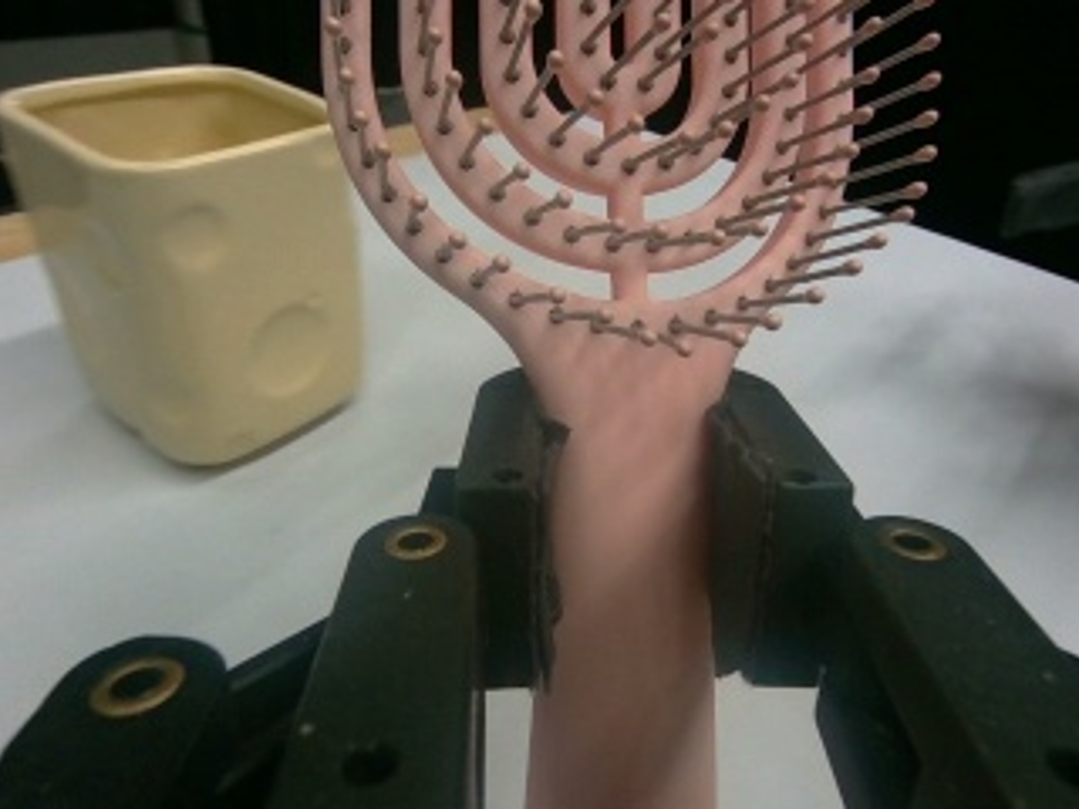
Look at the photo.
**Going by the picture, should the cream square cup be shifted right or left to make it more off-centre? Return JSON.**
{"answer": "left"}

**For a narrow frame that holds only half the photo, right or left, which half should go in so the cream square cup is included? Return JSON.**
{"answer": "left"}

